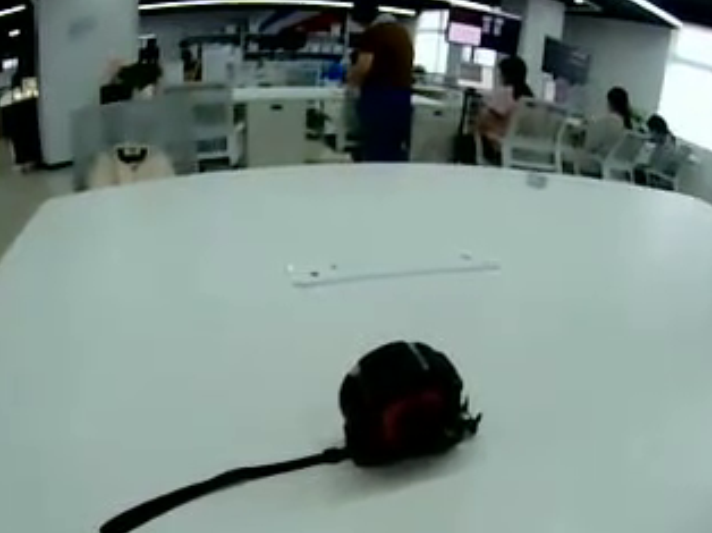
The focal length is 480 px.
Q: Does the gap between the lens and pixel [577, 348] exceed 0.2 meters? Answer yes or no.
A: Yes
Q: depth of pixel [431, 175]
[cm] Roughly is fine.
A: 113 centimeters
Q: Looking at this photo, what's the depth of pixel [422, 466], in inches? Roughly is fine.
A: 13 inches
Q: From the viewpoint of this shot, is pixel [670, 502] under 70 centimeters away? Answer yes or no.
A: Yes
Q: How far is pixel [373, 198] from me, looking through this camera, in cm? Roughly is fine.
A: 92 centimeters
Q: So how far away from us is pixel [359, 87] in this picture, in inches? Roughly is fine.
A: 116 inches
